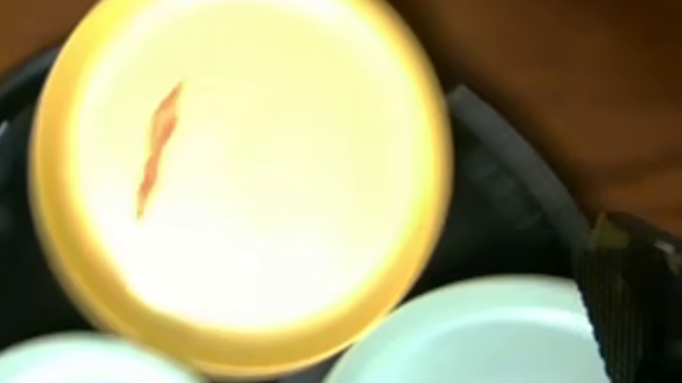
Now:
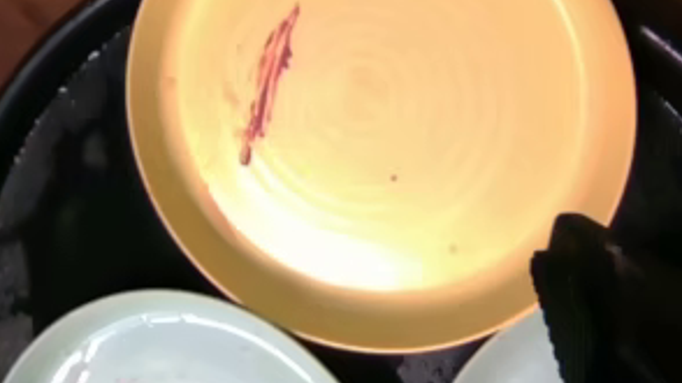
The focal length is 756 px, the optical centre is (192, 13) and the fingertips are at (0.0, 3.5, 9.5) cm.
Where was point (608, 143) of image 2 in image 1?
[431, 182]
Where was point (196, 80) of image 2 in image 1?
[94, 145]
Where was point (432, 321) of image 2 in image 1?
[303, 341]
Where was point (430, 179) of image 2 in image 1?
[294, 225]
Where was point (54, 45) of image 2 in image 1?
out of view
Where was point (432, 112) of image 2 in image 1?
[294, 167]
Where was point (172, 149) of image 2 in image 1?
[75, 206]
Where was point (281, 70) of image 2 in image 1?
[169, 136]
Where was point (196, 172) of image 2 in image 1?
[95, 226]
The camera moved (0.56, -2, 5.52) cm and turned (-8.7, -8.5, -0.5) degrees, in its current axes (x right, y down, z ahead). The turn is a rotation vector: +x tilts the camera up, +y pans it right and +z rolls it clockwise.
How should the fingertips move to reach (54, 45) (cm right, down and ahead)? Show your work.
Same point in image 1: out of view, so can't triangulate
Estimated depth ~ 34.7 cm
Right of the camera = (x - centre x) * depth / focal length = (54 - 192) * 34.7 / 756 = -6.3 cm
Down from the camera = (y - centre y) * depth / focal length = (45 - 13) * 34.7 / 756 = 1.5 cm
From the fingertips = (right, down, depth) - fingertips = (-6.3, 1.5, 34.7) - (0.0, 3.5, 9.5) = (-6.3, -2.0, 25.2) cm
Between the fingers? no
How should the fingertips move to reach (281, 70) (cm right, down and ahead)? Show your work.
Same point in image 1: (169, 136)
Lens distortion: small
Without the rotation = (169, 136) rotated by (8.7, 8.5, 0.5) degrees = (281, 21)
Disparity in y = 21 - 70 = -49 px
Pixels from centre = 21 - 13 = 8 px
Depth = (focal length * move down - pixels from centre * move ahead) / disparity = (756 * (-2) - 8 * 5.52) / (-49) = (-1512 - 44.16) / (-49) = -1556.16 / (-49) = 31.8 cm
Right of the camera = (x - centre x) * depth / focal length = (281 - 192) * 31.8 / 756 = 3.7 cm
Down from the camera = (y - centre y) * depth / focal length = (70 - 13) * 31.8 / 756 = 2.4 cm
From the fingertips = (right, down, depth) - fingertips = (3.7, 2.4, 31.8) - (0.0, 3.5, 9.5) = (3.7, -1.1, 22.3) cm
Between the fingers? no
